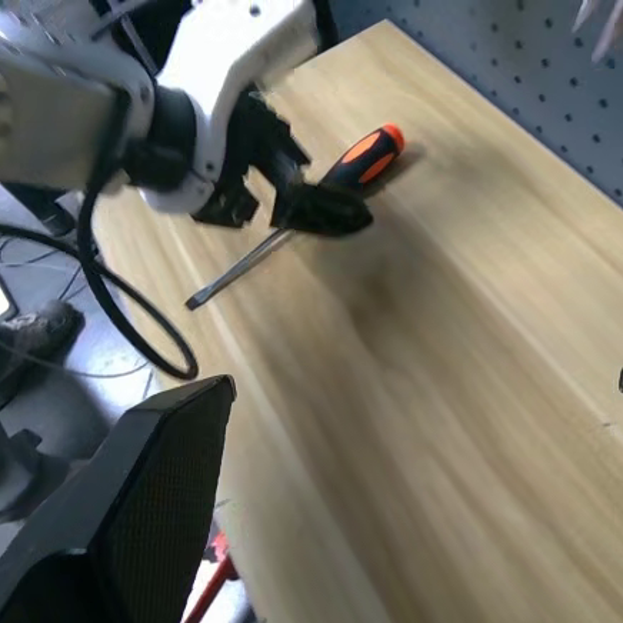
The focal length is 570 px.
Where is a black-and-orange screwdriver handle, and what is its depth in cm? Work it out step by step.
Pixel: (362, 165)
Opposite edges: (351, 147), (379, 175)
Size in the image = √((379 - 351)² + (175 - 147)²) = 40 px
True size ≈ 2.6 cm
Distance from the camera = focal length · true size / size in the image = 570 · 2.6 / 40 = 37.0 cm
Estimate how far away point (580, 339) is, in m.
0.302
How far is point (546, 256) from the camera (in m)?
0.331
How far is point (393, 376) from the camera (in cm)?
31.2
